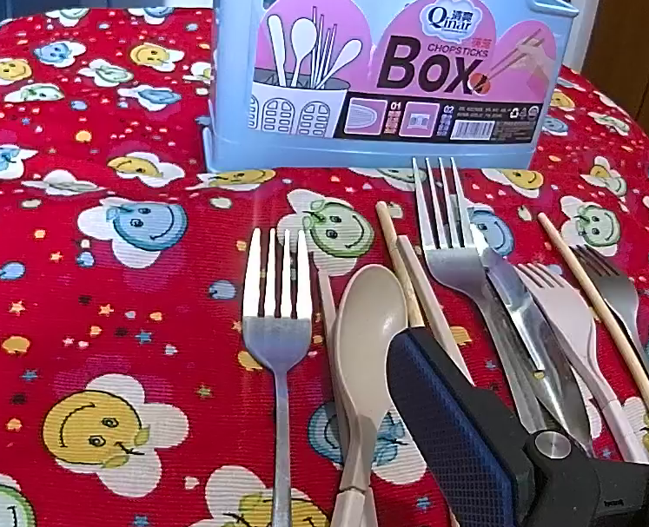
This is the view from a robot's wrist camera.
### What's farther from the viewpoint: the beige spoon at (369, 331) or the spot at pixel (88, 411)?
beige spoon at (369, 331)

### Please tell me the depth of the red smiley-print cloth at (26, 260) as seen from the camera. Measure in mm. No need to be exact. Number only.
166

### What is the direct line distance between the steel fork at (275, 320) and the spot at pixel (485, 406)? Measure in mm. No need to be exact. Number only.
101

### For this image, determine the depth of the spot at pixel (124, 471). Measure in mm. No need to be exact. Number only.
126

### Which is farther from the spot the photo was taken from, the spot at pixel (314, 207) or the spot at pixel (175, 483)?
spot at pixel (314, 207)

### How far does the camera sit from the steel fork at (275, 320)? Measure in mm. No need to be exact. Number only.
181

